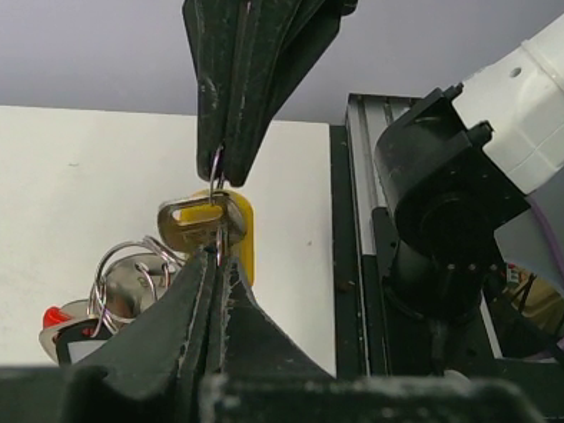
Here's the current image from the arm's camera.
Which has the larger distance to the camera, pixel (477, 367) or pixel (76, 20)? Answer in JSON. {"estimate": "pixel (76, 20)"}
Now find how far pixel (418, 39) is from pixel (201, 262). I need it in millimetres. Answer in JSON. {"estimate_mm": 541}
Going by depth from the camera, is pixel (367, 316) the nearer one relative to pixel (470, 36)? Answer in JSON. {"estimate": true}
